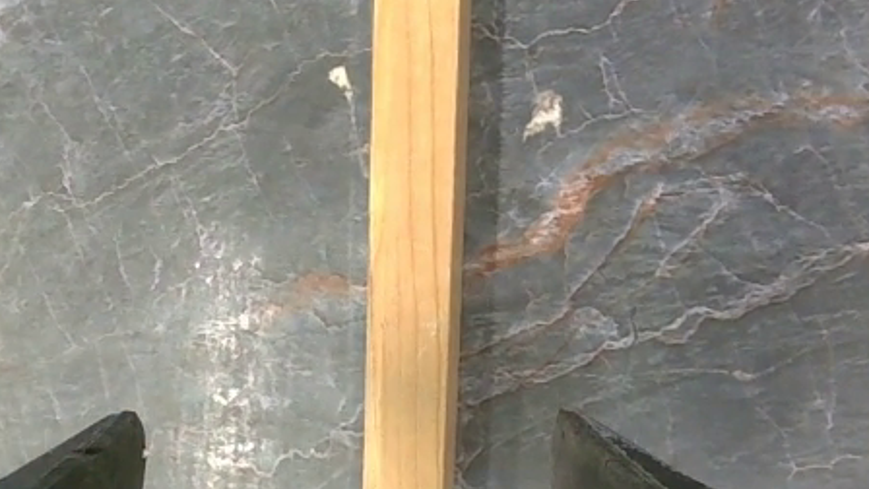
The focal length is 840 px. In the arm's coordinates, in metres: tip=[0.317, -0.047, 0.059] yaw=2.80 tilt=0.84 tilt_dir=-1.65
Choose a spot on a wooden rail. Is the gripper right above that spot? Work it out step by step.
Wooden rail: at (425, 406)
Going straight down, the gripper lands at: (396, 394)
Gap right in the picture ≈ 0.006 m
Gap up in the picture ≈ -0.002 m
Picture right, in the arm's axes = (cos(yaw), sin(yaw)) = (cos(2.80), sin(2.80)) = (-0.942, 0.335)
Picture up, in the arm's axes = (-sin(yaw), cos(yaw)) = (-0.335, -0.942)
Move = gap right · picture right + gap up · picture up = 0.006 · (-0.942, 0.335) + (-0.002) · (-0.335, -0.942) = (-0.005, 0.004) m
New position = tip + move = (0.317, -0.047) + (-0.005, 0.004) = (0.312, -0.043) m
Distance to move = √((-0.005)² + 0.004²) = 0.006 m
Lined up (within 0.02 m)? 0.006 < 0.02, so yes
